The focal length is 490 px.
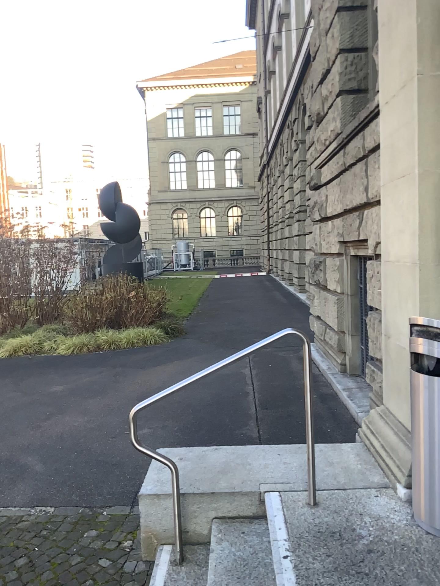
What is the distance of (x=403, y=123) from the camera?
275 centimetres

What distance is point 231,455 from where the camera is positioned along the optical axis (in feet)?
10.5

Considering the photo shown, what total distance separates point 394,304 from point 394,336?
7.8 inches

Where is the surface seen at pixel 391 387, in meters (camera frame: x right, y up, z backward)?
(1.08, -0.63, -3.04)

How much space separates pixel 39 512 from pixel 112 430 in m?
1.49

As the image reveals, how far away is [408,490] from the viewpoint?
8.72ft

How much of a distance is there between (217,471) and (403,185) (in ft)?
6.72

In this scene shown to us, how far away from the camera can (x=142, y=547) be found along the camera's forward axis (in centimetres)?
294

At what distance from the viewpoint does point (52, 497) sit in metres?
3.64

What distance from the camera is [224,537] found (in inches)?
102

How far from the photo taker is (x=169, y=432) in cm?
490

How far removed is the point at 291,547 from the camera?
2299mm

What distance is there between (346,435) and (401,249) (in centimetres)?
229

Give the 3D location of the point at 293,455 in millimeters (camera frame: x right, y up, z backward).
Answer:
(483, -1100, -3160)

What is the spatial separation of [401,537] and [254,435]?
243 centimetres

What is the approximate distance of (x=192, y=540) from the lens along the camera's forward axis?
277cm

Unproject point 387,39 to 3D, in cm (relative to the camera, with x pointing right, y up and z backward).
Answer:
(109, 160, -314)
